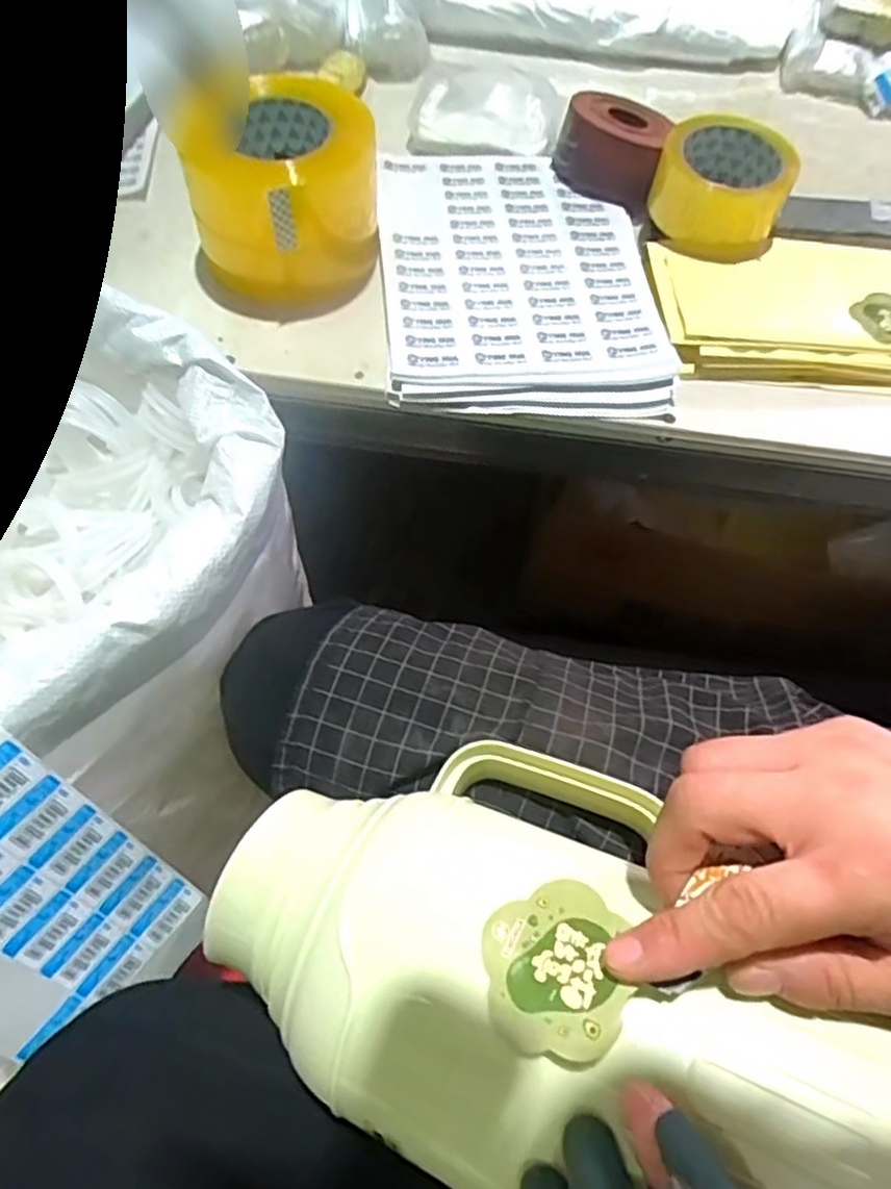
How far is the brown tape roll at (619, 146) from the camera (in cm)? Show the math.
Edge pixels: (626, 98), (593, 197)
Real size ≈ 8.9 cm
Size in pixels = √((626 − 593)² + (197 − 98)²) = 104 px
Focal length ≈ 700 px
Distance = focal length × real size / size in pixels = 700 × 8.9 / 104 = 59.9 cm
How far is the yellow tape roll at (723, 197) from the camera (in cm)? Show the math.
Edge pixels: (745, 117), (698, 259)
Real size ≈ 12.0 cm
Size in pixels = √((745 − 698)² + (259 − 117)²) = 150 px
Distance = focal length × real size / size in pixels = 700 × 12.0 / 150 = 56.0 cm
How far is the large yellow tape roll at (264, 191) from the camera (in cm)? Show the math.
Edge pixels: (276, 73), (278, 307)
Real size ≈ 17.6 cm
Size in pixels = √((278 − 276)² + (307 − 73)²) = 234 px
Distance = focal length × real size / size in pixels = 700 × 17.6 / 234 = 52.6 cm
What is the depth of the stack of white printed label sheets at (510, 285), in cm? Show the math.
Edge pixels: (388, 360), (679, 360)
Real size ≈ 23.1 cm
Size in pixels = 679 − 388 = 291 px
Distance = focal length × real size / size in pixels = 700 × 23.1 / 291 = 55.6 cm
